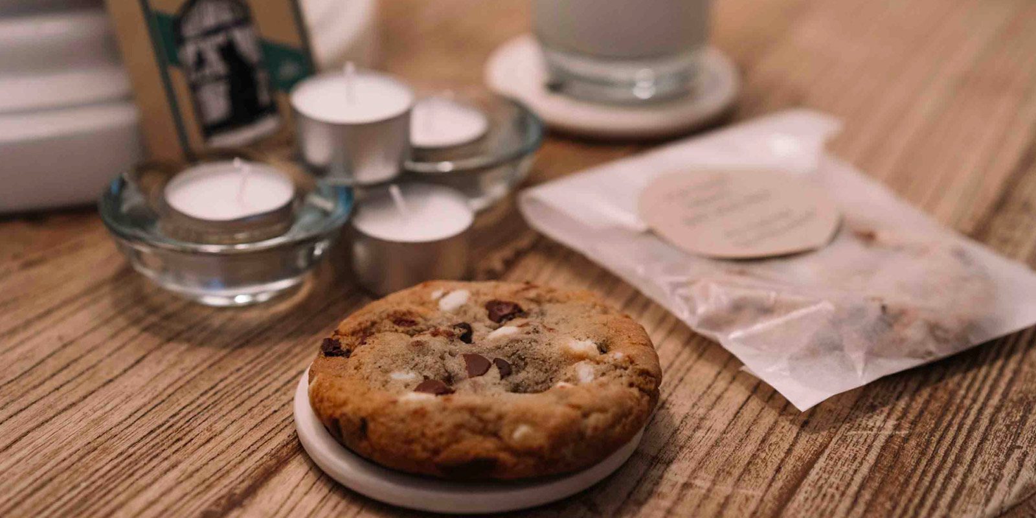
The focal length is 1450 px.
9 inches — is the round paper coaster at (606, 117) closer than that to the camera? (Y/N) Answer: N
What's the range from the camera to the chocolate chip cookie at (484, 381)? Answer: approximately 14.1 inches
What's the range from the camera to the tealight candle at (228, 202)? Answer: approximately 16.6 inches
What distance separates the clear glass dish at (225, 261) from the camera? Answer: approximately 16.0 inches
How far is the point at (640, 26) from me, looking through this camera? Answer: approximately 19.9 inches
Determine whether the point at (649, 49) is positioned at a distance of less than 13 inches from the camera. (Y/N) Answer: N
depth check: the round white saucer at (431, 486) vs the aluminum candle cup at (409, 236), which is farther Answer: the aluminum candle cup
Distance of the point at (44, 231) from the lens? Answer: approximately 18.0 inches
